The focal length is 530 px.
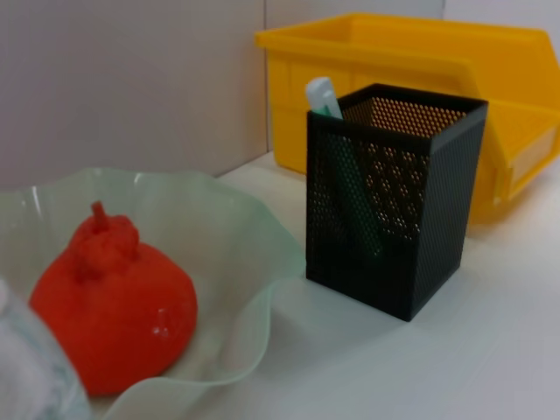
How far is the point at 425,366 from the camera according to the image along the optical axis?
10.44 inches

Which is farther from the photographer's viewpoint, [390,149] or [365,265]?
[365,265]

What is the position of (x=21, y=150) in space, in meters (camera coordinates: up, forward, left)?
(0.038, 0.328, 0.154)

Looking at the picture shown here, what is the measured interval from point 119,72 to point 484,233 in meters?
0.277

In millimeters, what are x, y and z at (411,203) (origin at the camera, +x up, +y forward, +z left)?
(4, 264, -68)

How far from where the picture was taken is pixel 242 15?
44.1 centimetres

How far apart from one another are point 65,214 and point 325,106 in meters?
0.178

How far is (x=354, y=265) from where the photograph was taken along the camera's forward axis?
30.2cm

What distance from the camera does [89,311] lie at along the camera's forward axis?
0.776 feet

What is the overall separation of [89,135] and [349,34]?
10.93 inches

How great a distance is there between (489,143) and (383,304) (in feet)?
0.408

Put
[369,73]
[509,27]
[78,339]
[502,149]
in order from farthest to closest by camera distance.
1. [509,27]
2. [369,73]
3. [502,149]
4. [78,339]

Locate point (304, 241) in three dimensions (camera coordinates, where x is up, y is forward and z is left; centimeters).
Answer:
(-2.0, 37.5, -2.1)

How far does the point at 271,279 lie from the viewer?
0.267m

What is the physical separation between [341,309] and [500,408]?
0.096 metres

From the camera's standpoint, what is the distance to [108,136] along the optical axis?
0.373 m

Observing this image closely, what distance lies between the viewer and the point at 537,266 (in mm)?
342

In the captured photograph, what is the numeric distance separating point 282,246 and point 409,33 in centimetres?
30.1

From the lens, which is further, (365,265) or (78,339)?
(365,265)

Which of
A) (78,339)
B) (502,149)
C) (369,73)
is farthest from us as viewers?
(369,73)

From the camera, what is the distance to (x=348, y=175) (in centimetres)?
28.0

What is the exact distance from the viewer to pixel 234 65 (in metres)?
0.451

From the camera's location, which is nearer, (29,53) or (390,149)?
(390,149)
